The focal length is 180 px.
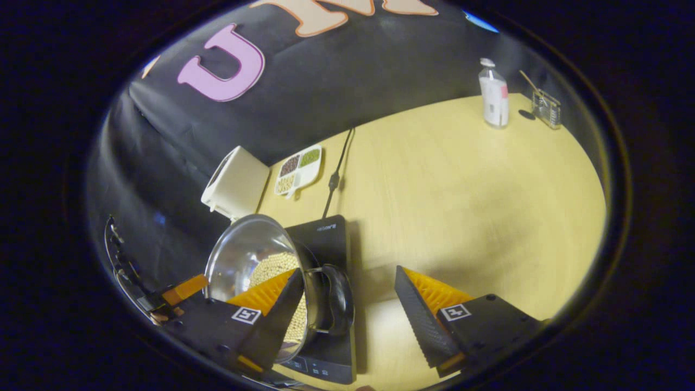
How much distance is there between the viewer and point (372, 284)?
0.230m

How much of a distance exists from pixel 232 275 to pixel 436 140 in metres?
0.482

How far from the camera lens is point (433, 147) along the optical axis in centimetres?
30.5

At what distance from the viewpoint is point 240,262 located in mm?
231

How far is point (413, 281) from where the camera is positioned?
4.36 inches

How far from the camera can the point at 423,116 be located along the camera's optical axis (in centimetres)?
36.5

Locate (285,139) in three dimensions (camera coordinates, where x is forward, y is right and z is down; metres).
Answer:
(0.479, -0.191, -0.208)

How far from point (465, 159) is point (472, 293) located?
251 mm

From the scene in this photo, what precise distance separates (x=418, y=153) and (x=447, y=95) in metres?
0.265

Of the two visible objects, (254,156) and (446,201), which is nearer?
(446,201)

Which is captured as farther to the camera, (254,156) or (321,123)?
(254,156)

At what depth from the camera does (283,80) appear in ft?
1.007

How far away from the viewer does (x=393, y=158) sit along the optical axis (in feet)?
1.107

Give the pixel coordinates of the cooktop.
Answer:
(329,304)

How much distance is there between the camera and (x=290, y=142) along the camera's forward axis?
48.9 centimetres

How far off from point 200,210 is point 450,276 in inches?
34.99

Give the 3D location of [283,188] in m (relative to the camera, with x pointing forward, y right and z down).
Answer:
(0.423, -0.166, -0.032)

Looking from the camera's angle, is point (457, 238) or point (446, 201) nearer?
point (457, 238)
